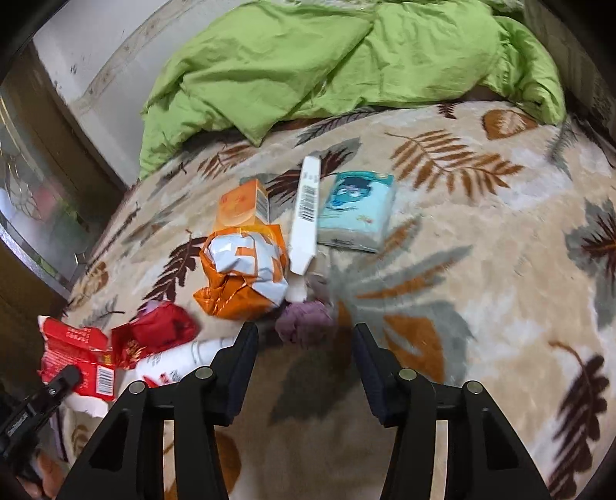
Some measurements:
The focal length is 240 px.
So how far away from us is the blue tissue pack at (357, 209) in this picture? -> 16.2 cm
Find the distance between the blanket at (481, 269) and the camera. -> 12.4 cm
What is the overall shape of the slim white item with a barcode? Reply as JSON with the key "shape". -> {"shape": "long thin rectangular box"}
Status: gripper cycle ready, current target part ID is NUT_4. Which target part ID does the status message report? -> The reported target part ID is NUT_4.
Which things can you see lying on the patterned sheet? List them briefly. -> Crumpled wrappers, small boxes, a soft pack, a white tube or bottle, a small ball, bunched fabric
the depth at the orange box at (242, 203)? -> 21.4 cm
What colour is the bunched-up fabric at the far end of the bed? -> Lime green
